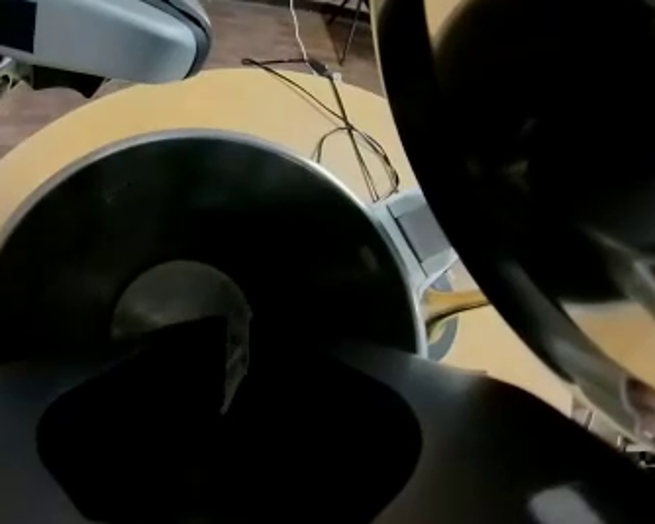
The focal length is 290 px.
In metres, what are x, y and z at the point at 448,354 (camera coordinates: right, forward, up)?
(0.159, 0.408, -0.124)

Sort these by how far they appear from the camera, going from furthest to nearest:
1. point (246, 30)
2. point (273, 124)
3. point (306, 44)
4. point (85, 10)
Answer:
point (306, 44), point (246, 30), point (273, 124), point (85, 10)

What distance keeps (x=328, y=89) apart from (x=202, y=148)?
0.410 m

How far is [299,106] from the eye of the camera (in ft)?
1.273

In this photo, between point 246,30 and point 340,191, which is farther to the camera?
point 246,30

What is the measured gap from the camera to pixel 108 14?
0.180ft

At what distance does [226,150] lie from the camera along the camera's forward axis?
96 millimetres

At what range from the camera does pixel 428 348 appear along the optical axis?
0.364 meters

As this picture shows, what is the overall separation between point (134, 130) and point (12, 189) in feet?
0.509

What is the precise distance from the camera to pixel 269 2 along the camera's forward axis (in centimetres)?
144.8

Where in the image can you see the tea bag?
[238, 356]

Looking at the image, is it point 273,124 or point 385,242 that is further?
point 273,124

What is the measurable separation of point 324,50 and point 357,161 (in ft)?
5.331

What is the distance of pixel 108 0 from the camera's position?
0.053 metres

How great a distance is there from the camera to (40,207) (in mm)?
61

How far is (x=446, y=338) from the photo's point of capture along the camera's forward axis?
38.0 centimetres

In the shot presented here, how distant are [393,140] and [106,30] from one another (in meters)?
0.454

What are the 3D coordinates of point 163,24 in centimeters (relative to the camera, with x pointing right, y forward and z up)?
(-5.2, 6.7, 7.8)
